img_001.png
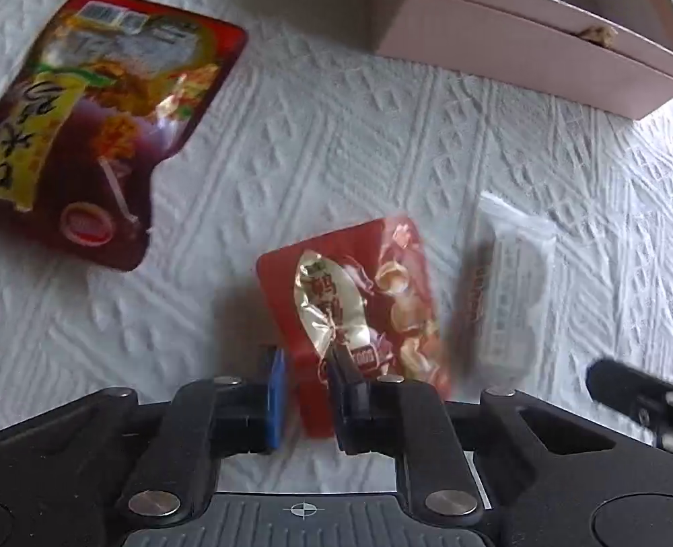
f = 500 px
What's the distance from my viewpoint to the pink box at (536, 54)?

237 mm

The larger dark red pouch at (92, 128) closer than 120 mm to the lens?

no

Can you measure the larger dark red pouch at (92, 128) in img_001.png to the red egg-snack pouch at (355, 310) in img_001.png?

123 mm

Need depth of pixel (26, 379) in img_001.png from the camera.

166 mm

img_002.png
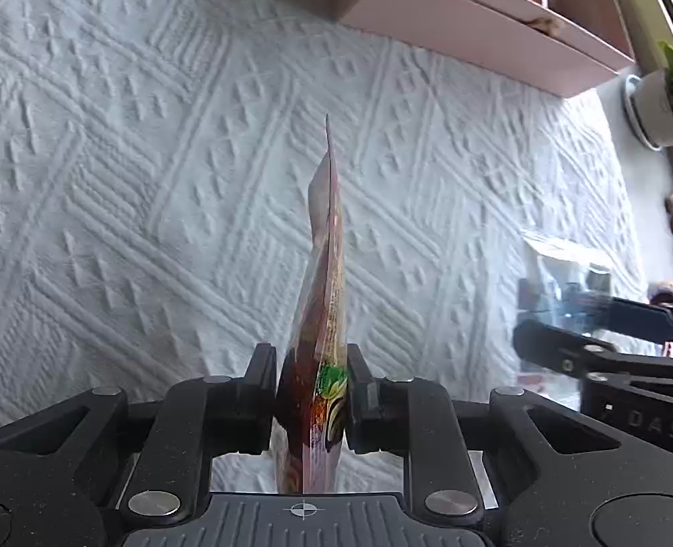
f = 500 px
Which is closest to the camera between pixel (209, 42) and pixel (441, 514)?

pixel (441, 514)

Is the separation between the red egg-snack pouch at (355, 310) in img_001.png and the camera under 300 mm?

yes

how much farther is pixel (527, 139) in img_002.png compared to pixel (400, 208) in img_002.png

57 mm

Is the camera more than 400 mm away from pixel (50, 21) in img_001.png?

no

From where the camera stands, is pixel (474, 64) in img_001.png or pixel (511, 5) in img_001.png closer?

pixel (511, 5) in img_001.png

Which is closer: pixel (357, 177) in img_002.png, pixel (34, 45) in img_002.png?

pixel (34, 45) in img_002.png

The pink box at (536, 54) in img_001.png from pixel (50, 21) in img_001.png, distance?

252 mm

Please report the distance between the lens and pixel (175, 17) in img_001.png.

206 mm

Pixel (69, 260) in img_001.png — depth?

180 mm

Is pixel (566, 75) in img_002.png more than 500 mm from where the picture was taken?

no

